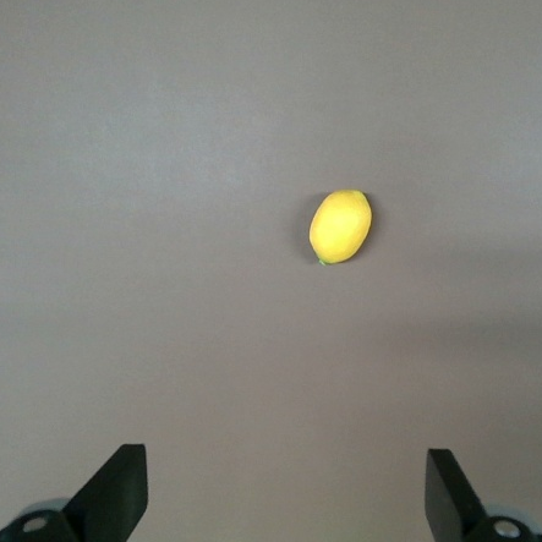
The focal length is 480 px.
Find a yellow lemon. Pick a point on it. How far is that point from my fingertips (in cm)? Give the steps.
Where the fingertips would meet: at (287, 472), depth ≈ 16.4 cm
Yellow lemon: at (340, 225), depth ≈ 52.0 cm
Forward = object depth - fingertip depth = 52.0 - 16.4 = 35.6 cm
Right of the fingertips ≈ 3.6 cm
Down from the fingertips ≈ -13.6 cm
Distance = √(forward² + right² + down²) = √(35.6² + 3.6² + (-13.6)²) = 38.3 cm
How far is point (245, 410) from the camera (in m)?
0.63
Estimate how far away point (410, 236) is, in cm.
57.5
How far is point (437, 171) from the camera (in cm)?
55.8
